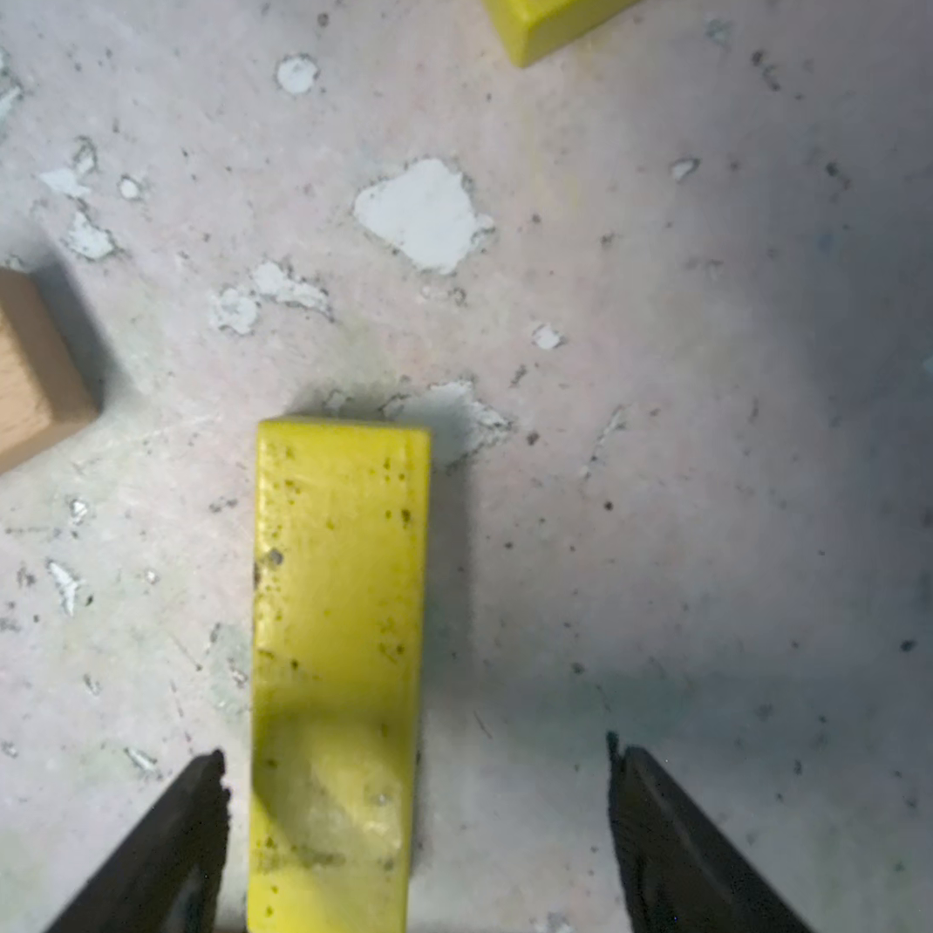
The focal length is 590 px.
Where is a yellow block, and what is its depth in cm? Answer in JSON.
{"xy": [340, 475], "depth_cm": 9.8}
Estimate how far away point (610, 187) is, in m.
0.105
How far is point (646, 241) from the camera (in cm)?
10.6
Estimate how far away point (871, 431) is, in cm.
10.6
